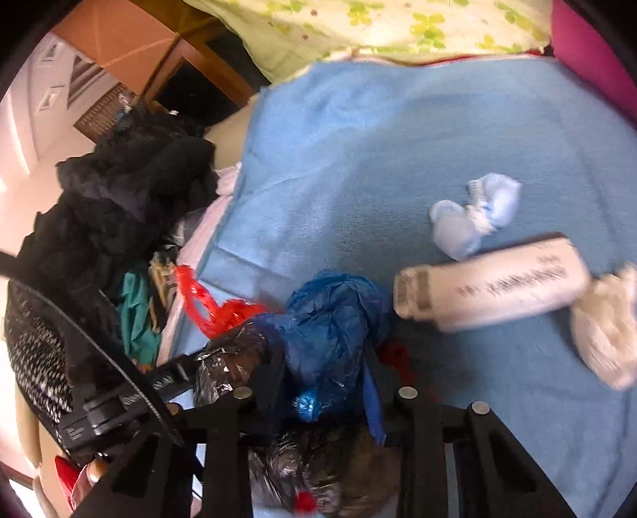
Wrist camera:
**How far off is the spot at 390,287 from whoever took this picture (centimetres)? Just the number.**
17.0

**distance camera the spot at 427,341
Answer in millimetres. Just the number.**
134

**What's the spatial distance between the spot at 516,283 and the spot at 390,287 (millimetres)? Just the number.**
89

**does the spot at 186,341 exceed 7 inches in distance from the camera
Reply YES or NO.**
YES

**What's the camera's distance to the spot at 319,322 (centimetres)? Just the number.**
11.9

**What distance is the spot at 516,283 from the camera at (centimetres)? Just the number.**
10.0

